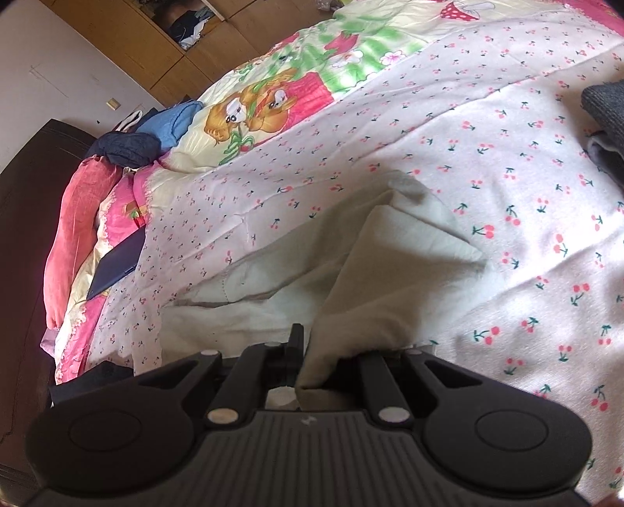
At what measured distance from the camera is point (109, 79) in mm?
1400

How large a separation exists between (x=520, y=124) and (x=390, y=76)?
0.737ft

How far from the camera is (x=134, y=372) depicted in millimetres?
347

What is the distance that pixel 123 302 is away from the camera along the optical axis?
0.49 m

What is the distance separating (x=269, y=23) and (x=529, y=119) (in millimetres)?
2050

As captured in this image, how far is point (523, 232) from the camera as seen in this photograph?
0.558 ft

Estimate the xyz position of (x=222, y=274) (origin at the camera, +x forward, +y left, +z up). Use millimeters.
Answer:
(304, 93, -14)

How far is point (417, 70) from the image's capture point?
33.9 centimetres

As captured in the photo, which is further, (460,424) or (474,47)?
(474,47)

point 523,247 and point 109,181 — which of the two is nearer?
point 523,247

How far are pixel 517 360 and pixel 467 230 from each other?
4.03 inches

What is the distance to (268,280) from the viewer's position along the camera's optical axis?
0.24 metres

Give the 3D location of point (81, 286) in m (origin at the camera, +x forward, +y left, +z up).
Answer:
(0.620, 0.627, -0.067)

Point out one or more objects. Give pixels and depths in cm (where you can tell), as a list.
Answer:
- cream fabric (374,265)
- bedsheet (507,176): 19.1 cm

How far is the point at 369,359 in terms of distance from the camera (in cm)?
8.7

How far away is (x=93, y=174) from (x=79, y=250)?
252 mm

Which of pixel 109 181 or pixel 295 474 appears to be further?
pixel 109 181

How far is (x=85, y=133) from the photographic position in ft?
3.36
